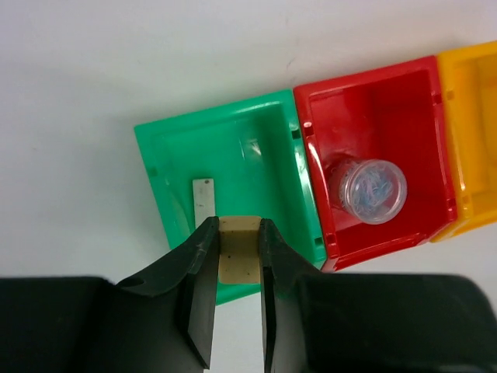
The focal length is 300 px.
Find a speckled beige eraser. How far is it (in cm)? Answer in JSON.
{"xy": [238, 231], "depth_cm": 13.1}
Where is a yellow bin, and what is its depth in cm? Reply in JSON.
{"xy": [474, 74], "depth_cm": 31.8}
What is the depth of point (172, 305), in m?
0.061
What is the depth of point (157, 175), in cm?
21.6
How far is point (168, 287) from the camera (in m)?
0.066
